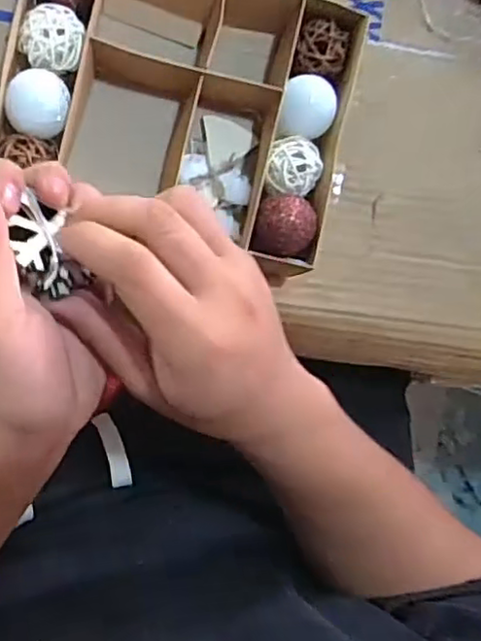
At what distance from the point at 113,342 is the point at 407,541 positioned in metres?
0.21

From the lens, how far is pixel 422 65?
18.36 inches

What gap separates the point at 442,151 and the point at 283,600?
0.31 metres

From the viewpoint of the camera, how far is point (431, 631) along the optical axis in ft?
1.16

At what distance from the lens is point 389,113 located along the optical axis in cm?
46.1

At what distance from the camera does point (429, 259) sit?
46.4 cm

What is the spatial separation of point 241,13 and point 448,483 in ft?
3.51

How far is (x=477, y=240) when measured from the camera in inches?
18.59

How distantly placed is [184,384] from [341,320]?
206 millimetres

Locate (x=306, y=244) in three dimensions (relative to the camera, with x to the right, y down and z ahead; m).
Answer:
(0.037, -0.045, 0.395)

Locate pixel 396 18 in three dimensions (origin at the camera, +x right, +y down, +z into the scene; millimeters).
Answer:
(103, -205, 466)

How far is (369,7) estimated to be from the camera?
0.46m

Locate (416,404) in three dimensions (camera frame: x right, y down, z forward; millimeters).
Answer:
(314, 157, 1242)

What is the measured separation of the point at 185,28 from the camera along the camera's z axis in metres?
0.42

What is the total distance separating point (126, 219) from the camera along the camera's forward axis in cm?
26.6

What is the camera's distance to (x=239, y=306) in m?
0.28
